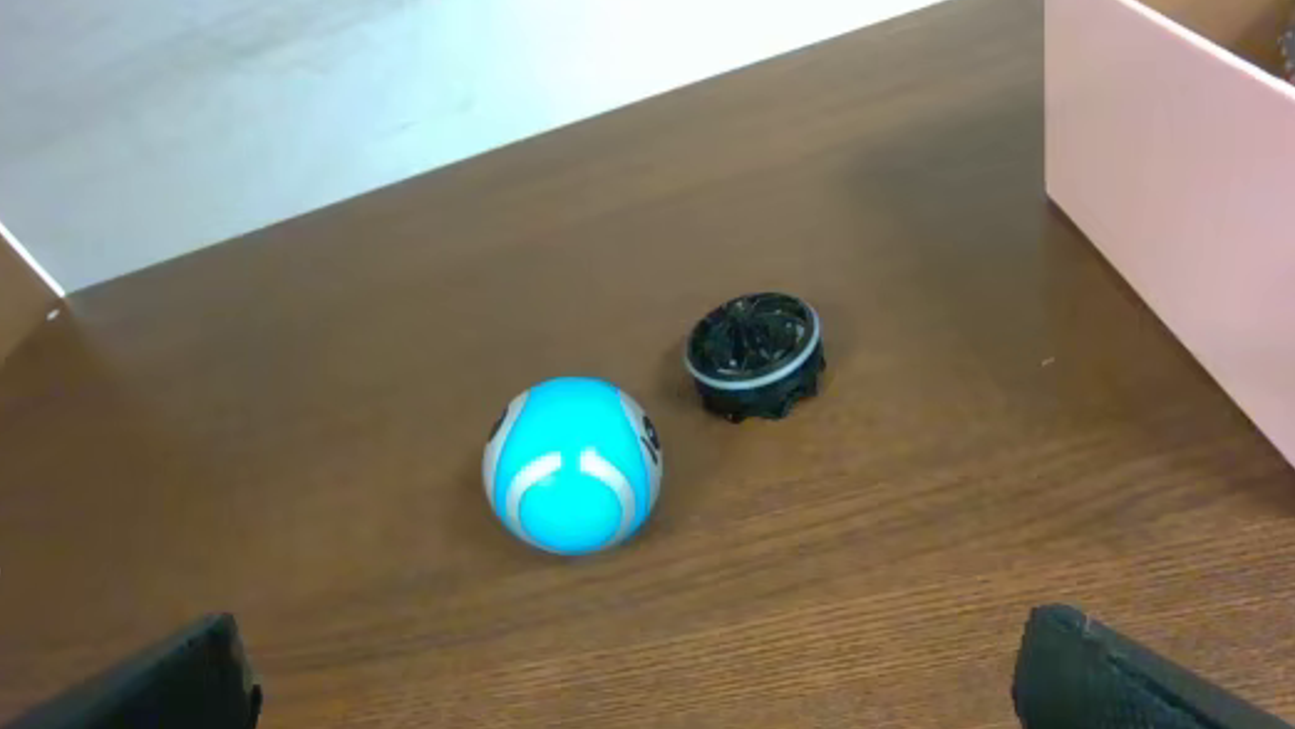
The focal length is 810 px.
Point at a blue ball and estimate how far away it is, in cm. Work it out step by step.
Position in the image: (571, 467)
Edges: (485, 466), (661, 466)
Span in the image = 661 - 485 = 176 px
Physical span ≈ 5.7 cm
Distance = focal length × physical span / span in the image = 810 × 5.7 / 176 = 26.2 cm
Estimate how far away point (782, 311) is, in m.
0.312
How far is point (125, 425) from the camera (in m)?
0.469
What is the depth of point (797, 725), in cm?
21.7
